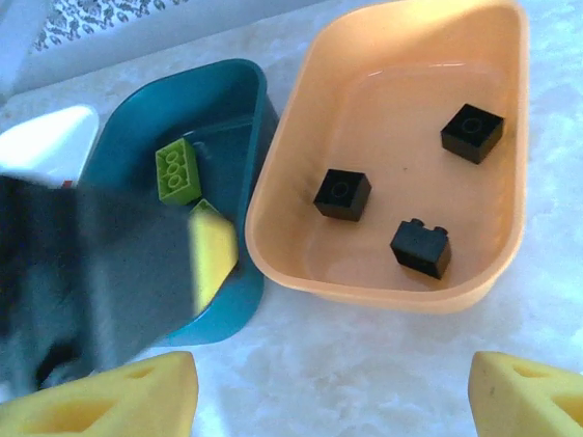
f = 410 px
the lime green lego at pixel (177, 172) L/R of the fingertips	left
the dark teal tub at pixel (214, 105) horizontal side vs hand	left
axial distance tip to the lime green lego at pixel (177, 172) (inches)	11.2
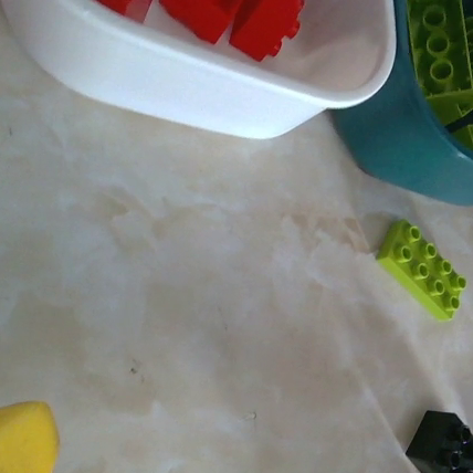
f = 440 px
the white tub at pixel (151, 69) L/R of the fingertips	left
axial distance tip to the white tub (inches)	3.7
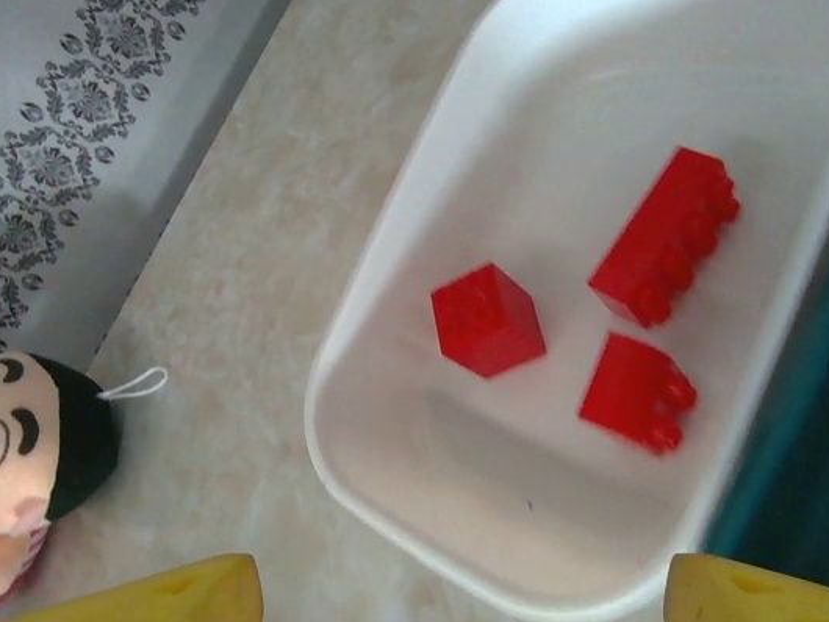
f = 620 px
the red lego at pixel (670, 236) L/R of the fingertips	right
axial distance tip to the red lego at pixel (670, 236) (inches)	6.0
